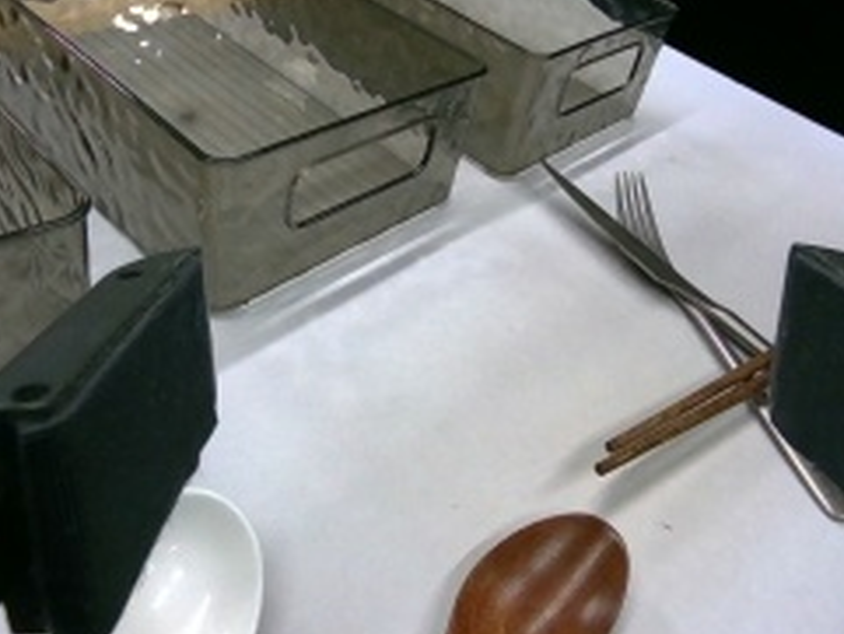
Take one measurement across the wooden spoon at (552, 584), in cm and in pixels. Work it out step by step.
Physical span ≈ 4.9 cm
Opposite edges: (464, 584), (625, 584)
Apparent span = 625 − 464 = 161 px
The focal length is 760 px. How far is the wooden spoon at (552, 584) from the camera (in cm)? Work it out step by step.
Depth = focal length × physical span / apparent span = 760 × 4.9 / 161 = 23.1 cm
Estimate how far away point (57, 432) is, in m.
0.061
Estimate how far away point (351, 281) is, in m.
0.337
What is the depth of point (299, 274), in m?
0.330
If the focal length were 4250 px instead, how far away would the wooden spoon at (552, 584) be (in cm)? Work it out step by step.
Depth = focal length × physical span / apparent span = 4250 × 4.9 / 161 = 129.3 cm
